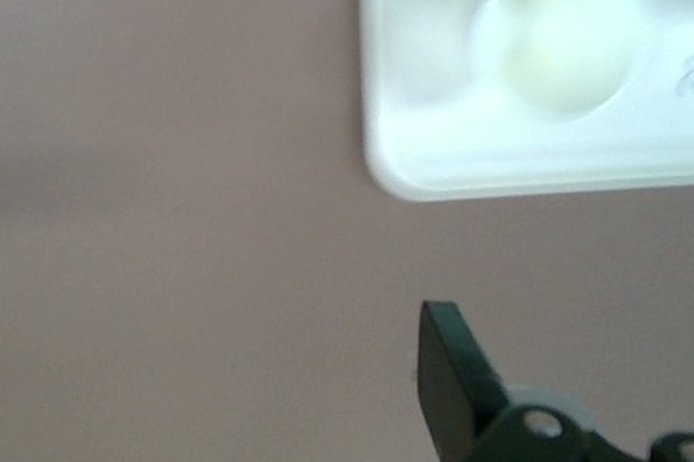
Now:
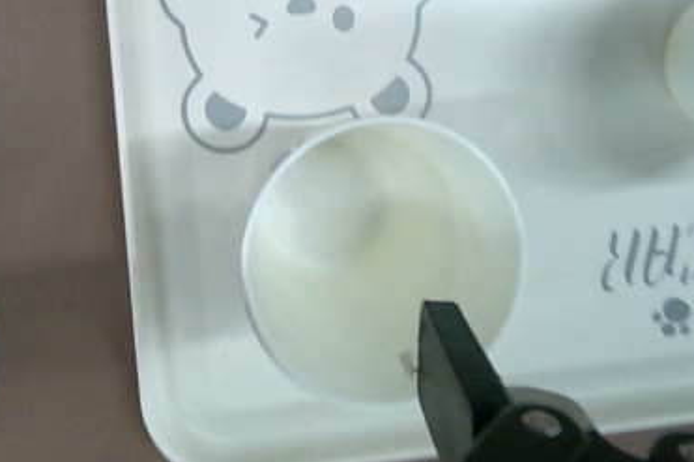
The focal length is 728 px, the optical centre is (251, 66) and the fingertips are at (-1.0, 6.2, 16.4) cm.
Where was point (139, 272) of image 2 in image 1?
[372, 66]
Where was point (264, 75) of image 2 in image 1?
out of view
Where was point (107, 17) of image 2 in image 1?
out of view
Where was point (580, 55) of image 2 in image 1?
out of view
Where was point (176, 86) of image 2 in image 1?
out of view
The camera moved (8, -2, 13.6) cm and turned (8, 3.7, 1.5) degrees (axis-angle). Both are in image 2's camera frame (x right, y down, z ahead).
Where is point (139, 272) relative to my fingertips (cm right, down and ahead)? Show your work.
In image 1: (372, 66)
Lens distortion: small
With the camera's turn undone = (372, 66) rotated by (-8, -3.7, -1.5) degrees = (326, 165)
Parallax in x = 326 - 139 = 187 px
Pixels from centre = 326 - 251 = 75 px
Depth = (focal length * move right - pixels from centre * move ahead) / parallax = (728 * 8 - 75 * 13.6) / 187 = (5824 - 1020) / 187 = 4804 / 187 = 25.7 cm
Right of the camera = (x - centre x) * depth / focal length = (139 - 251) * 25.7 / 728 = -4.0 cm
Down from the camera = (y - centre y) * depth / focal length = (272 - 66) * 25.7 / 728 = 7.3 cm
Offset = (right, down, depth) - fingertips = (-4.0, 7.3, 25.7) - (-1.0, 6.2, 16.4) = (-3.0, 1.1, 9.3) cm
Between the fingers? no
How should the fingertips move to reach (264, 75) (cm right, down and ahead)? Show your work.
In image 1: out of view, so can't triangulate
Depth: about 26.7 cm
Right of the camera = (x - centre x) * depth / focal length = (264 - 251) * 26.7 / 728 = 0.5 cm
Down from the camera = (y - centre y) * depth / focal length = (75 - 66) * 26.7 / 728 = 0.3 cm
Offset = (right, down, depth) - fingertips = (0.5, 0.3, 26.7) - (-1.0, 6.2, 16.4) = (1.5, -5.9, 10.3) cm
Between the fingers? no
